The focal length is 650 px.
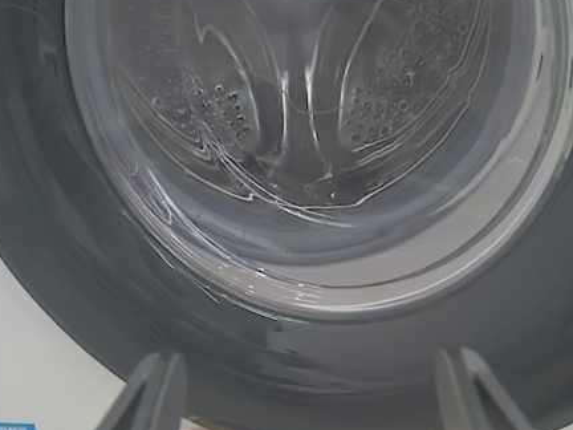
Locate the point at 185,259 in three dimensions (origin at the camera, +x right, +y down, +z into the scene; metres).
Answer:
(-0.062, 0.028, 0.401)

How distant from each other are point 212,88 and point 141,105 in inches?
1.67

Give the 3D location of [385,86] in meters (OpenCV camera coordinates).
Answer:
(0.059, -0.074, 0.394)

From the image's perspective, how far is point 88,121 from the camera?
1.231 ft

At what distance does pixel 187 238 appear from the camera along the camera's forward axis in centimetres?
40.1

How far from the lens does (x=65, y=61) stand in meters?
0.361

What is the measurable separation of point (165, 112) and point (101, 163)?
47 mm

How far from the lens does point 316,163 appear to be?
40.8 cm

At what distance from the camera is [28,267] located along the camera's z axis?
39.0 cm

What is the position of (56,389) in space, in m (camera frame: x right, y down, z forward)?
(-0.171, 0.130, 0.476)

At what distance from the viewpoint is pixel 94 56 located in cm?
36.6

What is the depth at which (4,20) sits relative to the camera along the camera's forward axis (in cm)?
34.1

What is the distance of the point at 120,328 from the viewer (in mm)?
406

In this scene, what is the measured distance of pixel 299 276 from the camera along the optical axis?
41.1 centimetres

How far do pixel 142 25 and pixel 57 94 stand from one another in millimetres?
59

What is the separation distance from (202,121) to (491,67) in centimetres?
16.6

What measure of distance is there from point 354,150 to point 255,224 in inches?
3.01

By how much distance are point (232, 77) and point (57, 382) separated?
258 millimetres
